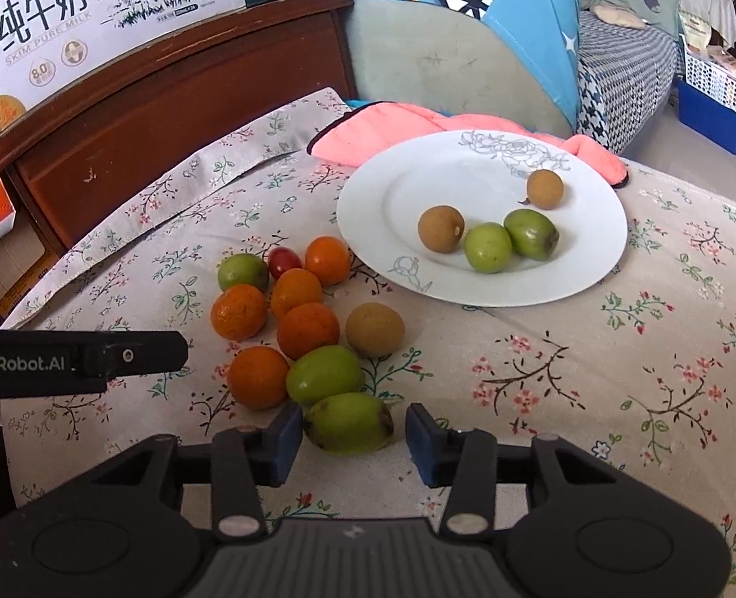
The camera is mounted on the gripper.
Measured from the camera, point [235, 496] is 6.1cm away.
Measured from the camera, the white plate seen at [410, 195] is 28.4cm away.
Measured from the camera, the brown fruit seen at [375, 329] is 18.5cm away.
Measured from the camera, the pink towel seen at [384, 127] is 35.2cm away.
